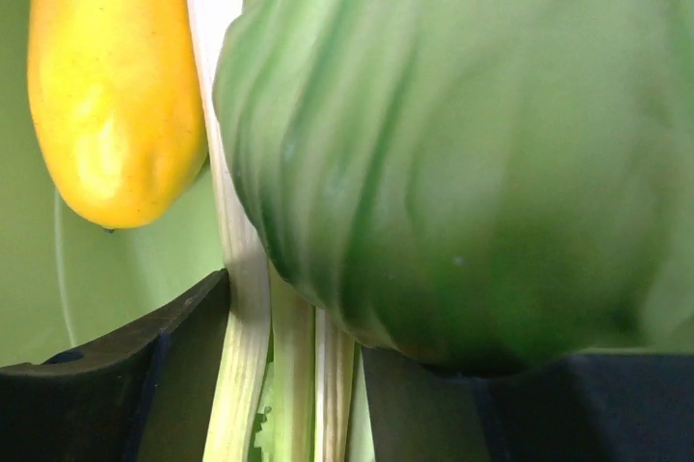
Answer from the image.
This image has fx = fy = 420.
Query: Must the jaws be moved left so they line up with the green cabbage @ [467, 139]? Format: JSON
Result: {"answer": false}
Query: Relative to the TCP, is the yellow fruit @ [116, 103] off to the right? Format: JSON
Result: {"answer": false}
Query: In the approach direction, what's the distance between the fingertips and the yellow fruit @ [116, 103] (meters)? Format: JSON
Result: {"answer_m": 0.031}
